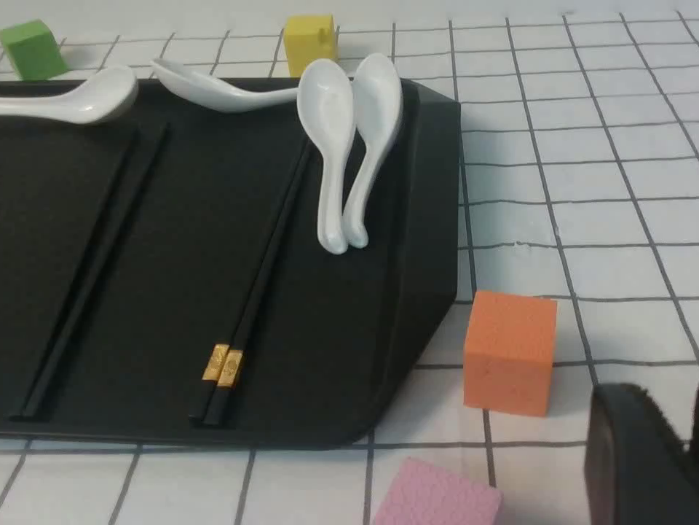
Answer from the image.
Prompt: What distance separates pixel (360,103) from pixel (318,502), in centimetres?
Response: 26

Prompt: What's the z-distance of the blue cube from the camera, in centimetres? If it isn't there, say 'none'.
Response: none

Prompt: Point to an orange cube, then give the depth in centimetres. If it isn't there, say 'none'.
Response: (509,349), 26 cm

